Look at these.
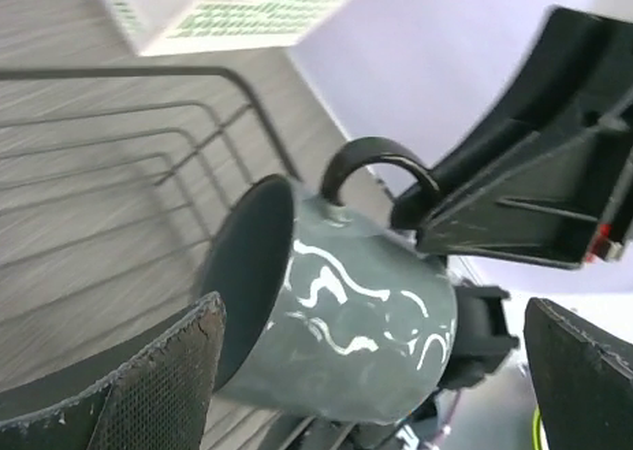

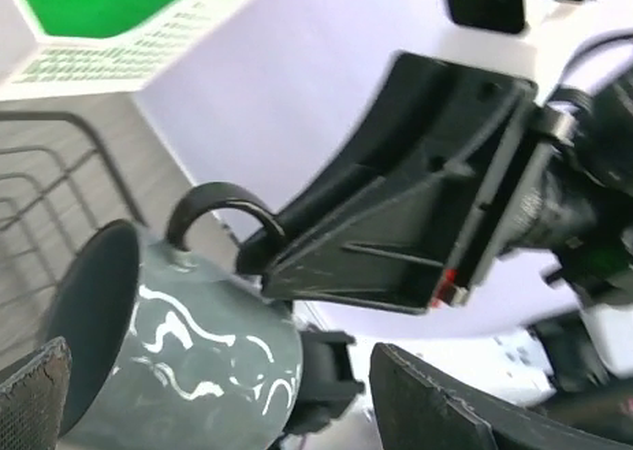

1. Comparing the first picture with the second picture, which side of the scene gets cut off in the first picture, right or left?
Right
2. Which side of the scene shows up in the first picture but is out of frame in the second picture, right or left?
Left
